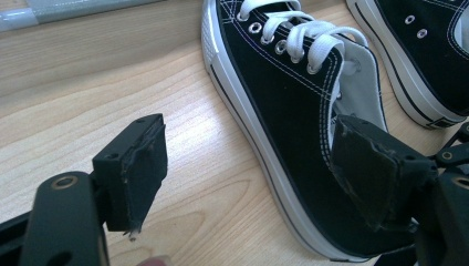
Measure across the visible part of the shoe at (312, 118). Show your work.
True span: about 9.3 cm
Opposite edges: (253, 148), (378, 86)
Apparent span = sqrt((378 - 253)^2 + (148 - 86)^2) = 140 px
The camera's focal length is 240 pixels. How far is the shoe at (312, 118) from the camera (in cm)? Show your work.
Depth = focal length * true span / apparent span = 240 * 9.3 / 140 = 15.9 cm
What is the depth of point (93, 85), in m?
0.172
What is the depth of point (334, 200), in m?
0.150
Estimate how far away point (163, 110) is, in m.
0.180
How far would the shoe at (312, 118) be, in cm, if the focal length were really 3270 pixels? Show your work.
Depth = focal length * true span / apparent span = 3270 * 9.3 / 140 = 217.2 cm
